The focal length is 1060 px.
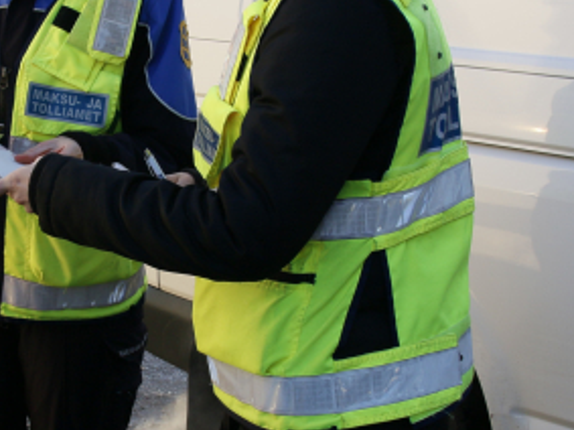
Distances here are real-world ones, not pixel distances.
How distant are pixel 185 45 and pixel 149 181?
2.41 ft

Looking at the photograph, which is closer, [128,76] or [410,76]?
[410,76]

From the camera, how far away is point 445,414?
1.65 meters

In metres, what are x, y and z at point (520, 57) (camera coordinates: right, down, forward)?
(0.52, -0.36, 2.54)

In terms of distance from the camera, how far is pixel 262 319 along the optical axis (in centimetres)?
155

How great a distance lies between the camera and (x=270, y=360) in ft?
5.04

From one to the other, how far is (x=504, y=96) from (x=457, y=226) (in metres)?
1.00

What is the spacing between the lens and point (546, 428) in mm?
2583

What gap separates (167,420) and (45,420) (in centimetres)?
200

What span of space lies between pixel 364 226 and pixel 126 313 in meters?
0.82

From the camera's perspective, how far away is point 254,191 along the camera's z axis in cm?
142

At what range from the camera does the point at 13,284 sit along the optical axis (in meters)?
2.02

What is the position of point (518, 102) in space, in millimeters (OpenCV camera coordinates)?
(519, -256, 2535)

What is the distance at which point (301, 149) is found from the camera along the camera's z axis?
1.39m

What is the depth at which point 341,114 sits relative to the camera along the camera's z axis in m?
1.39

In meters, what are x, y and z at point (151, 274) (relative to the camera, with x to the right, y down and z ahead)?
(-0.42, 0.19, 3.29)

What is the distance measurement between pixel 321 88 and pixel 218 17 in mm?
1772

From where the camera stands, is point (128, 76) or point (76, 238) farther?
point (128, 76)

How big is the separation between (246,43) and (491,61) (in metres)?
1.13

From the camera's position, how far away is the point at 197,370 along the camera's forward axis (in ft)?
9.49

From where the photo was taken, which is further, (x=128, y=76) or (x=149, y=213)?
(x=128, y=76)
